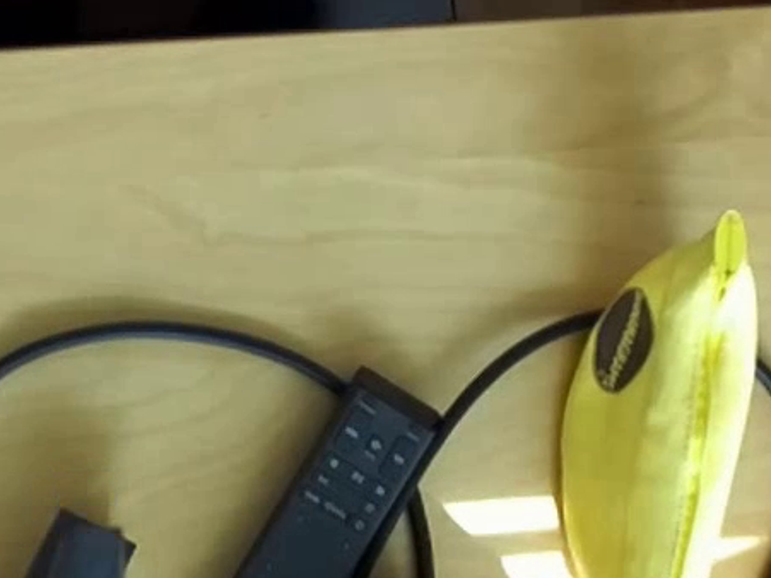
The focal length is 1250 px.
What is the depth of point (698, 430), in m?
0.56
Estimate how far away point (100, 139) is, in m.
0.56
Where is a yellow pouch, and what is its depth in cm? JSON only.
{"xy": [653, 424], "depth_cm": 56.4}
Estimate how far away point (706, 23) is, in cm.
59.4
